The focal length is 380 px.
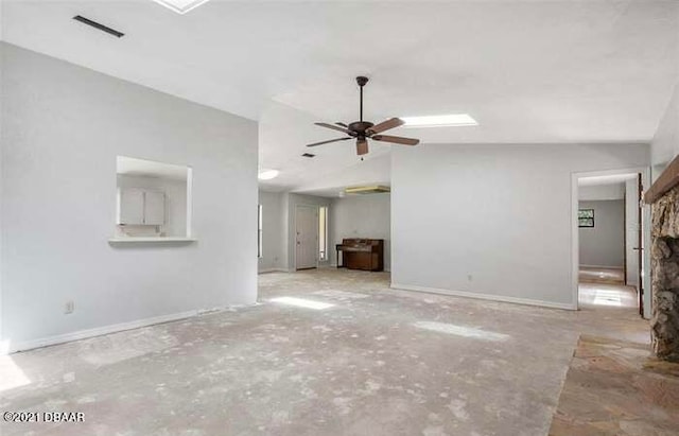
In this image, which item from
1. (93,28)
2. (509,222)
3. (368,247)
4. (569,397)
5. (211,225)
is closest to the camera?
(569,397)

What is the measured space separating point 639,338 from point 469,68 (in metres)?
3.36

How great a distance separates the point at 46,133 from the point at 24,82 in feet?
1.53

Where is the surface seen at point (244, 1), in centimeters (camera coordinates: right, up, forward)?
(-64, 147, 255)

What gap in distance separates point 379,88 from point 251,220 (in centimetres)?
279

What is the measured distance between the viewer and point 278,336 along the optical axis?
3.96 m

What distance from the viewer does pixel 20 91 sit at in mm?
3428

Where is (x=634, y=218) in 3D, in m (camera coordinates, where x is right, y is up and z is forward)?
(6.17, 0.00, 7.84)

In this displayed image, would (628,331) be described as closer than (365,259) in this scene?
Yes

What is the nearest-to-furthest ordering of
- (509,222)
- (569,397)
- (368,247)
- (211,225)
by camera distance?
(569,397)
(211,225)
(509,222)
(368,247)

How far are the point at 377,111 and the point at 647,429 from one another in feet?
13.3

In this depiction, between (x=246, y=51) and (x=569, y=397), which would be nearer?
(x=569, y=397)

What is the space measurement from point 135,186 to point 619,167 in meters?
8.13

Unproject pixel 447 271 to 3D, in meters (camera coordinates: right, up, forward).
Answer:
(1.94, -0.95, 6.75)

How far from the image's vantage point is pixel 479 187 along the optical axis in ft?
21.2

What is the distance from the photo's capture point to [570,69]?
3.00 m

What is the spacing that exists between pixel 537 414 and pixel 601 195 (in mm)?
10268

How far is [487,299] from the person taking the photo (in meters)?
6.26

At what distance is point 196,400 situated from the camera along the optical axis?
8.14 ft

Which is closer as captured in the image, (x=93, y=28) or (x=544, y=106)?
(x=93, y=28)

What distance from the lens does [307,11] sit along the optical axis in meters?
2.62

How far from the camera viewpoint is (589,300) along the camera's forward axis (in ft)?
20.4

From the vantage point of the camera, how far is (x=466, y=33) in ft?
8.82
